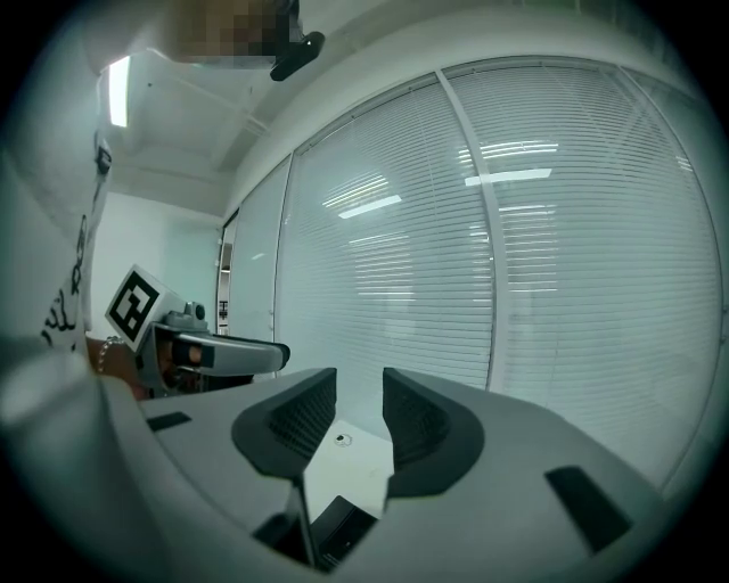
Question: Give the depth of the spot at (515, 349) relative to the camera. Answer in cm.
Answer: 36.9 cm

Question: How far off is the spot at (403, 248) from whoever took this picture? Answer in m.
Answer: 0.581 m

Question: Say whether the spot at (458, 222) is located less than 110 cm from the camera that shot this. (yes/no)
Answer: yes

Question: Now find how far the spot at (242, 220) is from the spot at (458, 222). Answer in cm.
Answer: 201.0 cm

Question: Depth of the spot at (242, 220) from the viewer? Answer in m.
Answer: 1.554 m

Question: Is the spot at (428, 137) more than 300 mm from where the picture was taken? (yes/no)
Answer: yes

